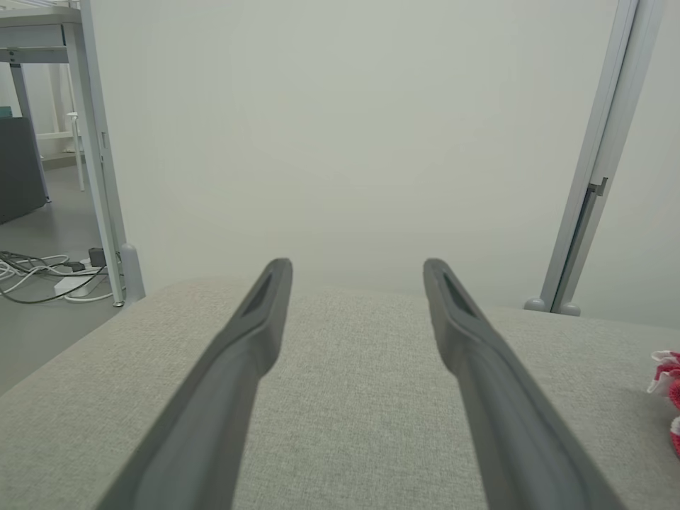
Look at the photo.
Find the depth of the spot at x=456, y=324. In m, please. Its depth is about 0.078m.
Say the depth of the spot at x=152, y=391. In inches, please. About 11.9in.
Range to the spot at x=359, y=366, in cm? It's 32.5cm away.
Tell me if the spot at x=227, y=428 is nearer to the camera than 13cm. Yes
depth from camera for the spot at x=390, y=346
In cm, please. Looks like 35.4cm.
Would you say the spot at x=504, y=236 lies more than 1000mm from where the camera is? No
